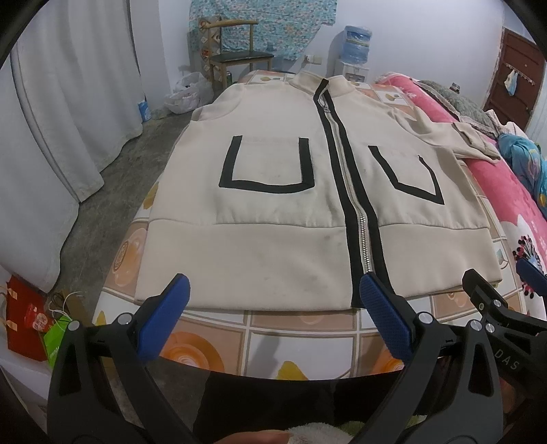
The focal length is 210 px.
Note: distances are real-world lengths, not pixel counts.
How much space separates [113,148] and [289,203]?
1468 mm

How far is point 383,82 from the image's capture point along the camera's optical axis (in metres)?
0.68

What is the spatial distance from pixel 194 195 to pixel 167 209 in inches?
1.47

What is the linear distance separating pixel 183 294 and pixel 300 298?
112mm

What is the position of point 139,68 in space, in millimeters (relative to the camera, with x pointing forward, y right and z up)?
(1140, -1136, 1246)

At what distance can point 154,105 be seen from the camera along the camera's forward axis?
142.8 cm

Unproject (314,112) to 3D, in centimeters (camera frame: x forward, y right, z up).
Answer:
(39.1, 8.0, 21.4)

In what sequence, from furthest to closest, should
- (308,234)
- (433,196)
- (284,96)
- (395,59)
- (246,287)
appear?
(395,59), (284,96), (433,196), (308,234), (246,287)

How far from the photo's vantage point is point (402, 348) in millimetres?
55

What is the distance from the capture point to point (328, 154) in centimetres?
30.3

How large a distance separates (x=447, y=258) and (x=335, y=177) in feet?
0.61

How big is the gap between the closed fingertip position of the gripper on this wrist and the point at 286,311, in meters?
0.07

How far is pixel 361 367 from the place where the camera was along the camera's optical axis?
0.14 m

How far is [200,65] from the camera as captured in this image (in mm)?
1549

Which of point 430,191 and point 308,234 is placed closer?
point 308,234

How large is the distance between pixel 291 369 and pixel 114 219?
3.441ft

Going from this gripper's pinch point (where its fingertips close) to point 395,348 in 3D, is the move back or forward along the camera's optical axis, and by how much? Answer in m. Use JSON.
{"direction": "back", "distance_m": 0.071}

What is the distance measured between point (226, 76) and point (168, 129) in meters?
0.56

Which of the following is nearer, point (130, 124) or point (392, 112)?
point (392, 112)

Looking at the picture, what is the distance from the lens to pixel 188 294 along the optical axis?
0.334 feet

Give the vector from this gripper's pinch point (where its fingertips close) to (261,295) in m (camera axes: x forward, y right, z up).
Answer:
(0.047, -0.013, -0.035)

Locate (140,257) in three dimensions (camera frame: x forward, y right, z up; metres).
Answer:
(0.201, -0.154, -0.046)

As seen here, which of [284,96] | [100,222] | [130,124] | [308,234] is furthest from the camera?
[130,124]

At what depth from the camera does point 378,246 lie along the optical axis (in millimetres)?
205

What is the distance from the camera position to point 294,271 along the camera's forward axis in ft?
0.63

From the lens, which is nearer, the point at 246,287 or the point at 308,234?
the point at 246,287

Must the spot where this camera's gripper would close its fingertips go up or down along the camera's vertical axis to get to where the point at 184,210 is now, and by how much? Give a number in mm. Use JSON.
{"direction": "up", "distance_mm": 41}
